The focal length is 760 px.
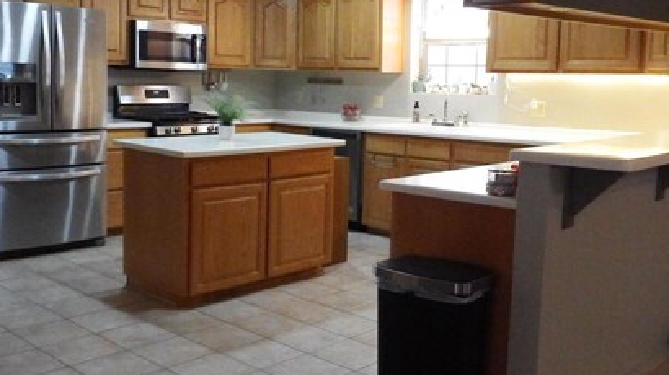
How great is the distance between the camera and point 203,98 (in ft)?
22.9

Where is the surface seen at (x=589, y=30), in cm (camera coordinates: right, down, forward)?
(170, -105, 509)

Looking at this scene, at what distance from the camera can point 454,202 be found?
2.81 m

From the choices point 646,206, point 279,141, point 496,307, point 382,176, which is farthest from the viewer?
point 382,176

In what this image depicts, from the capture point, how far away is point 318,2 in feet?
22.4

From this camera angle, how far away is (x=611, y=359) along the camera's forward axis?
3.09 m

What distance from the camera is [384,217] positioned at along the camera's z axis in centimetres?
604

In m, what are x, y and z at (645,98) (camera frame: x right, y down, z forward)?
(2.11, -0.61, 5.22)

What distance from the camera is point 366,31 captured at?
648 cm

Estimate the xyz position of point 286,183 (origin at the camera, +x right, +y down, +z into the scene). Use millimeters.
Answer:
(-279, -24, 4427)

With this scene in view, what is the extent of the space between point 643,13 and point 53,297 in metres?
3.34

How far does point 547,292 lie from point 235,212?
6.67ft

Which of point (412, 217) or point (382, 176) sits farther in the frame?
point (382, 176)

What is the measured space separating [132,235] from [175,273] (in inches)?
18.1

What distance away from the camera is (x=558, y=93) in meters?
5.65

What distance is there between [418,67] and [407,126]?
0.72 m

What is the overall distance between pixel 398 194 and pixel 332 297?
1524mm

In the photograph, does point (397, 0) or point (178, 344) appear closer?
point (178, 344)

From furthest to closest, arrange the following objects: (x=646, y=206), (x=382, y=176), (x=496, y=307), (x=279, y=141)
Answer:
(x=382, y=176)
(x=279, y=141)
(x=646, y=206)
(x=496, y=307)

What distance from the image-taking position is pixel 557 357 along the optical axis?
272cm

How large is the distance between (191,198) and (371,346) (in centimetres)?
120

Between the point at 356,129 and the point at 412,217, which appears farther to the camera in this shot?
the point at 356,129

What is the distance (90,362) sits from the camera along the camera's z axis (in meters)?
3.34
